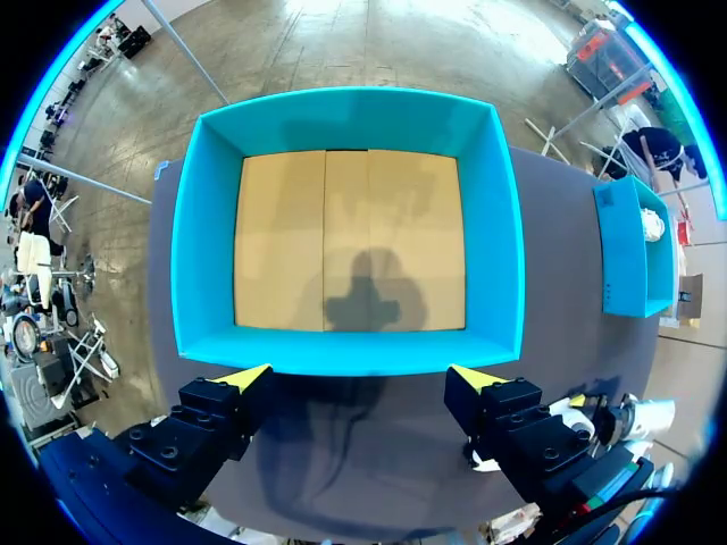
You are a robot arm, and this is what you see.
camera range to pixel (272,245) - 34 centimetres
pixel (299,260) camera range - 34 centimetres
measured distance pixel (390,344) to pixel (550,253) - 35 centimetres
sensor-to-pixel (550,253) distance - 35 centimetres
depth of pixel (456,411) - 9 centimetres
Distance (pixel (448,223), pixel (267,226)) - 27 centimetres
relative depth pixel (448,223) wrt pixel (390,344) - 6 centimetres
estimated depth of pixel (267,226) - 34 centimetres
